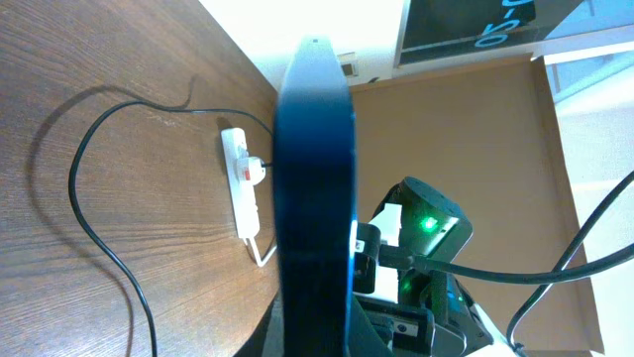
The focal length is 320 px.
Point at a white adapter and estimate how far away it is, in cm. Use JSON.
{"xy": [245, 170], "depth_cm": 57.3}
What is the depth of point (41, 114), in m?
0.261
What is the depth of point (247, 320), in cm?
59.6
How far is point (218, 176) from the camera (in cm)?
55.4
